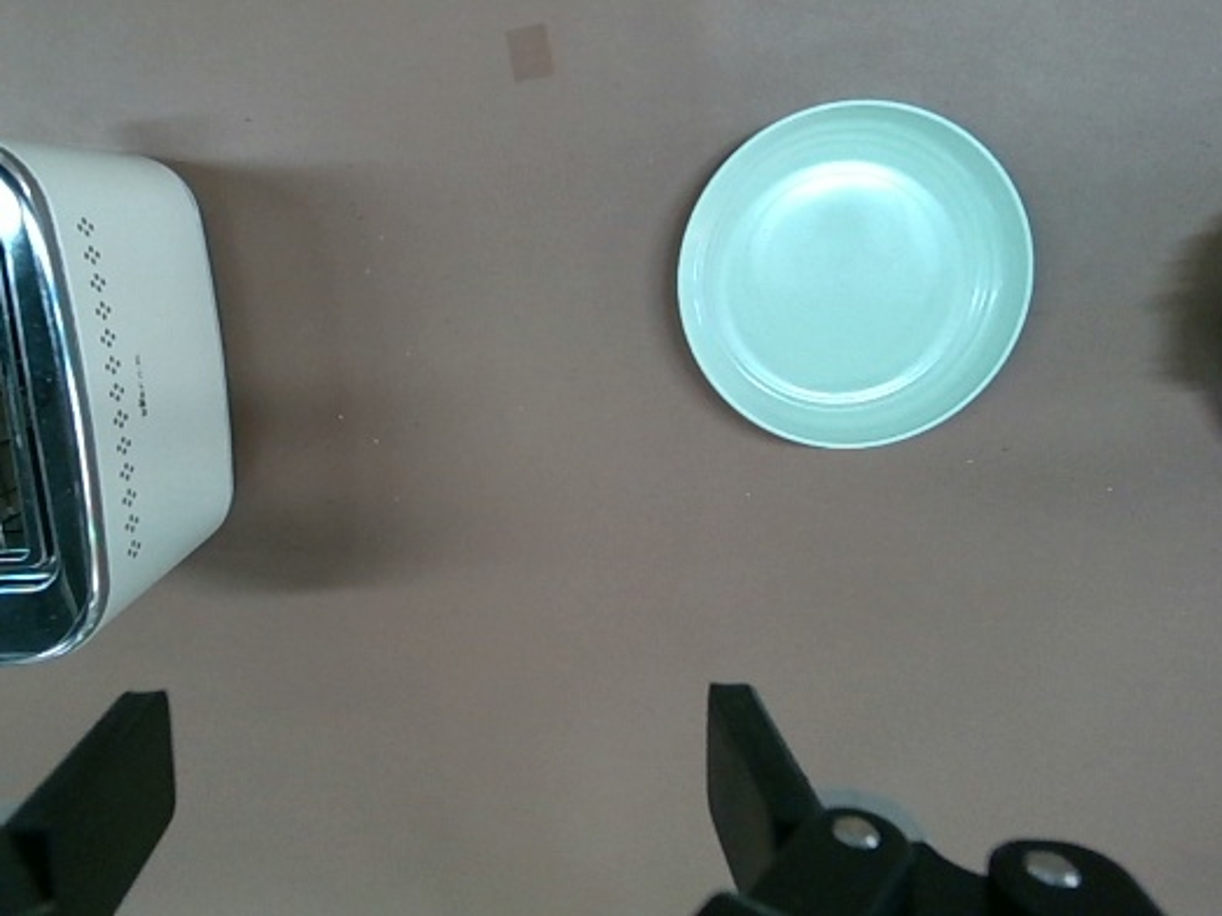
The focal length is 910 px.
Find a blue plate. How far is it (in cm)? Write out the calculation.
Location: (856, 274)
Edges: (678, 274), (1031, 274)
Span in pixels = 1031 - 678 = 353 px
Physical span ≈ 20.1 cm
Depth = focal length * physical span / span in pixels = 910 * 20.1 / 353 = 51.8 cm
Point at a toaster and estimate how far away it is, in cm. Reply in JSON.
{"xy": [40, 272], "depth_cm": 39.1}
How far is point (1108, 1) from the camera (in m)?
0.504
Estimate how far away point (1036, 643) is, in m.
0.565
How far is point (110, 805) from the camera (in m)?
0.126
